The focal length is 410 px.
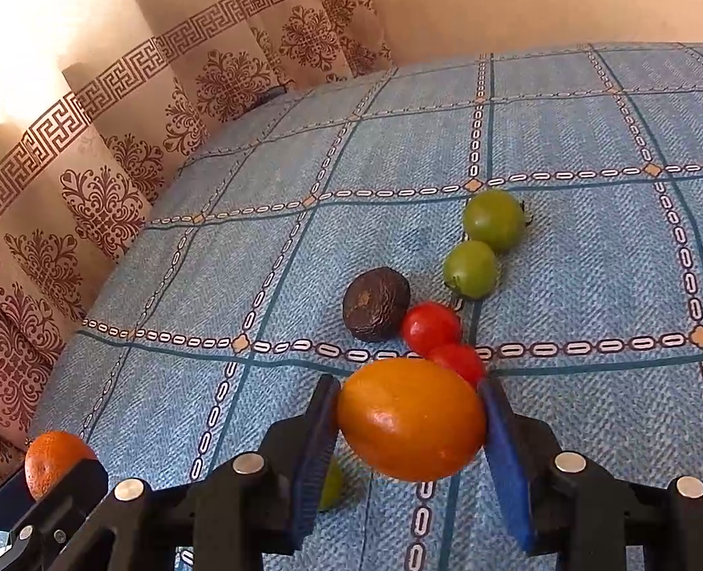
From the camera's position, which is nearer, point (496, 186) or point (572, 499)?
point (572, 499)

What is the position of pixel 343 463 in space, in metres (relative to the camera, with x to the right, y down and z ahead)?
(-0.006, 0.082, 0.178)

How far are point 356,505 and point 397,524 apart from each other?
0.068 feet

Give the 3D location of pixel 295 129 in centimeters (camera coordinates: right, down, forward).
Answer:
(-6.6, -17.1, 42.9)

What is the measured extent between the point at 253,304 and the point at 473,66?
0.364 m

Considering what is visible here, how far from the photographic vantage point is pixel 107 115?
1.492ft

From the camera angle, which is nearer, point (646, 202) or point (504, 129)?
point (646, 202)

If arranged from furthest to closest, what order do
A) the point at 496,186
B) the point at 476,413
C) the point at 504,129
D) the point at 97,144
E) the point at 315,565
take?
the point at 97,144
the point at 504,129
the point at 496,186
the point at 315,565
the point at 476,413

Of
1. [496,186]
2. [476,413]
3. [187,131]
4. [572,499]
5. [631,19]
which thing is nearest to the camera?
[572,499]

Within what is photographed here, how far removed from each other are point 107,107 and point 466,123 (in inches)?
18.23

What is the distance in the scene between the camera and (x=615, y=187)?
0.216 metres

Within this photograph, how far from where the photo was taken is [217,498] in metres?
0.070

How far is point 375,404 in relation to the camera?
10.7cm

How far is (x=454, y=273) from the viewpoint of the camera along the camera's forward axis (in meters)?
0.200

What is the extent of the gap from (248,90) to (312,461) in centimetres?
66.2

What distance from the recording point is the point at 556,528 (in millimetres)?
60

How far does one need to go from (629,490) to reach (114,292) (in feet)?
1.343

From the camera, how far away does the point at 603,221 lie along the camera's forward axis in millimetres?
206

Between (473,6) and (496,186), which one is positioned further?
(473,6)

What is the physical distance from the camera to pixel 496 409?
3.90 inches

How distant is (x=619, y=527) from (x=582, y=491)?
0.012 meters

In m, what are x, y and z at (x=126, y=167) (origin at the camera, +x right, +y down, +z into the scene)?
(-0.327, -0.165, 0.510)

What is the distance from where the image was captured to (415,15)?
3.067 ft
